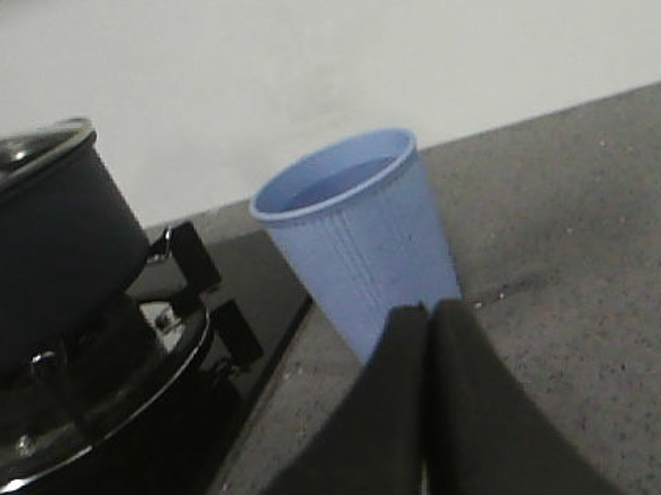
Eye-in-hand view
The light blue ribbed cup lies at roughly 0.320 m from the camera.
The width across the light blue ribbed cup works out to 0.070 m.
